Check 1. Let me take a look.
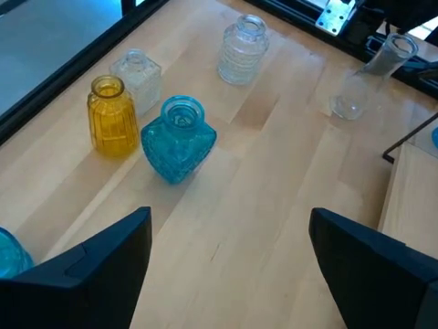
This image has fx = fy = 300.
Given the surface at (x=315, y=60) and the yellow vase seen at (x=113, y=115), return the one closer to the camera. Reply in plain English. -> The nearer one is the yellow vase seen at (x=113, y=115).
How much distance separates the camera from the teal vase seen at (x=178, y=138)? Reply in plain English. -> I'd say 0.324 m.
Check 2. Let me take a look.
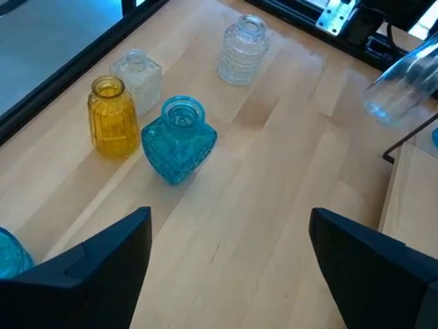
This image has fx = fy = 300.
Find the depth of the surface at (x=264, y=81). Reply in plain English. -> The depth is 0.543 m.
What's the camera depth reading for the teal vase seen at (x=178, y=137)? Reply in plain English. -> 0.324 m, roughly.
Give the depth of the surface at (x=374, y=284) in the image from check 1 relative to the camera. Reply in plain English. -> Roughly 0.074 m.
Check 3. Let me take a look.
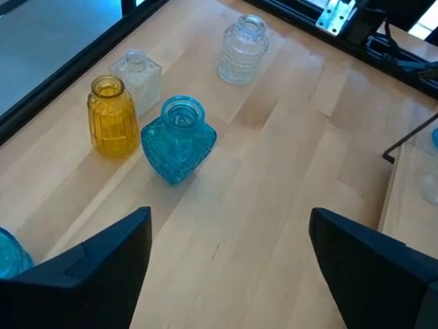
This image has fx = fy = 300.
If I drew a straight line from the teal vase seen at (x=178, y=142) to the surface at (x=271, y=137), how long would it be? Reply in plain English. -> Somewhere around 0.206 m.
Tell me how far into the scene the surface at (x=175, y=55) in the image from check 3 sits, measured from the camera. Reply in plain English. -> The camera is 0.526 m from the surface at (x=175, y=55) in the image from check 3.
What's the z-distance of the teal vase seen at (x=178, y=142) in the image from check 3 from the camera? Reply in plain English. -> Looks like 0.326 m.
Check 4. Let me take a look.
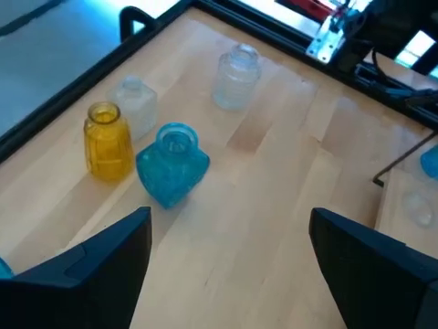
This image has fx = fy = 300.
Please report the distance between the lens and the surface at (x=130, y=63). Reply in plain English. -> It's roughly 0.542 m from the lens.
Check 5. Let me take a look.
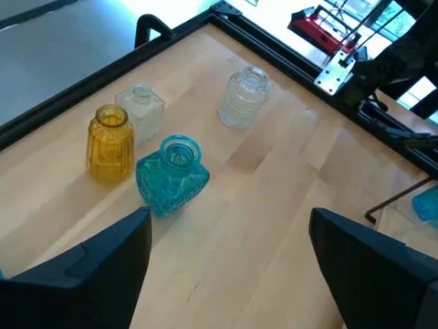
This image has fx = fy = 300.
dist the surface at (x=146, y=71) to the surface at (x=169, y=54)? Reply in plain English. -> ~0.077 m
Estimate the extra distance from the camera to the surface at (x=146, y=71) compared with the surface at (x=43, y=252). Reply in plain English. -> Close to 0.214 m.
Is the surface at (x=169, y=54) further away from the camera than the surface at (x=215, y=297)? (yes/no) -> Yes.
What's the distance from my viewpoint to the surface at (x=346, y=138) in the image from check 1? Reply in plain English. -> 0.520 m.
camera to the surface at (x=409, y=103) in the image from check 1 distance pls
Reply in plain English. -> 0.602 m from the camera.
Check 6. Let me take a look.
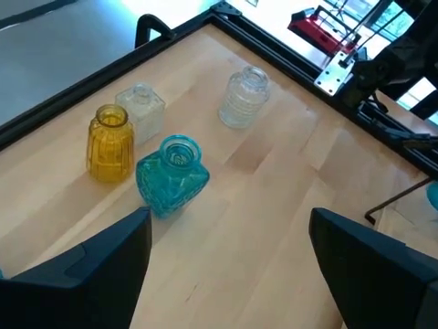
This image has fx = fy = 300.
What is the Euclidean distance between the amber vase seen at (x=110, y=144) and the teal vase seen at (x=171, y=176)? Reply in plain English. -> Best guess: 0.088 m.
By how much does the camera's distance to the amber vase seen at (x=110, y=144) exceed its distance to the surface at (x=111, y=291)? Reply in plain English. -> That's about 0.282 m.
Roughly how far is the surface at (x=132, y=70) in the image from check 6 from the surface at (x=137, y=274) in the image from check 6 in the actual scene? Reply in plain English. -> My estimate is 0.516 m.
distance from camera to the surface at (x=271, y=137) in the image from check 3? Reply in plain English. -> About 0.485 m.
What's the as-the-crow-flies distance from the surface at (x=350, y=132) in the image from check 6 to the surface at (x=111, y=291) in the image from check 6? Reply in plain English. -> Roughly 0.664 m in a straight line.
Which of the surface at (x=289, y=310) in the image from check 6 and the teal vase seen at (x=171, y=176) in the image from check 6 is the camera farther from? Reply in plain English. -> The surface at (x=289, y=310) in the image from check 6 is further away.
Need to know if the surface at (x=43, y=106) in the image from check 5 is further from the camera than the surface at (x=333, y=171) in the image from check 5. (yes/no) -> No.
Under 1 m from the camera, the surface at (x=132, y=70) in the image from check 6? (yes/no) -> Yes.
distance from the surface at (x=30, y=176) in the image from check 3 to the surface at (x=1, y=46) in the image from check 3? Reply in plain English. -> I get 1.649 m.
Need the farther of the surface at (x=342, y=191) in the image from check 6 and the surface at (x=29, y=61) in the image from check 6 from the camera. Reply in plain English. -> The surface at (x=29, y=61) in the image from check 6 is more distant.
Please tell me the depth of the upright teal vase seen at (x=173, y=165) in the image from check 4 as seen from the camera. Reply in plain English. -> The depth is 0.331 m.
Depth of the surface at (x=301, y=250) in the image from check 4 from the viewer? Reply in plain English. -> 0.425 m.
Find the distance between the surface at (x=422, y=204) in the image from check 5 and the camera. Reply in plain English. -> The depth is 0.574 m.
